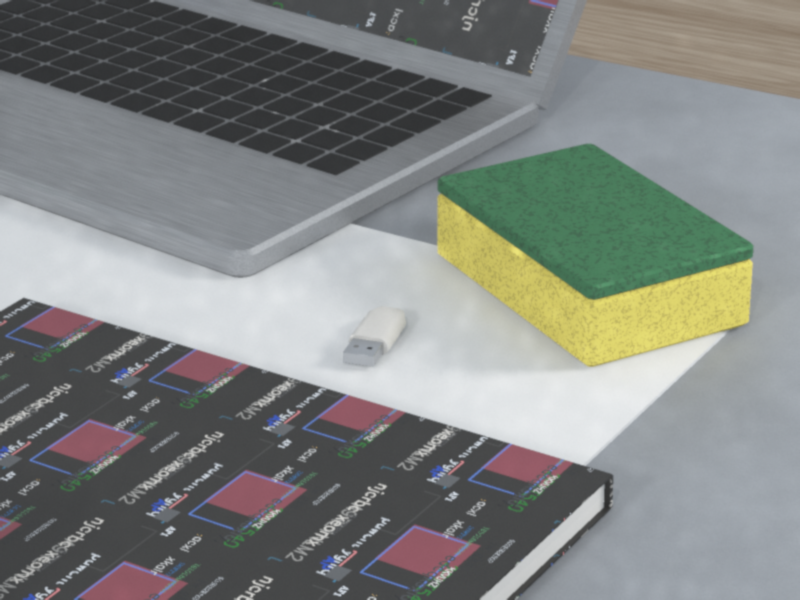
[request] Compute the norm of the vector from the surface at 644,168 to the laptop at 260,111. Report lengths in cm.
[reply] ~17 centimetres
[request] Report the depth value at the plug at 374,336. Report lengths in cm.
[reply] ~93 centimetres
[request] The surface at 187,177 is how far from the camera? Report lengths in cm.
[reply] ~105 centimetres
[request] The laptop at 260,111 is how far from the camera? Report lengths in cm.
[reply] ~111 centimetres
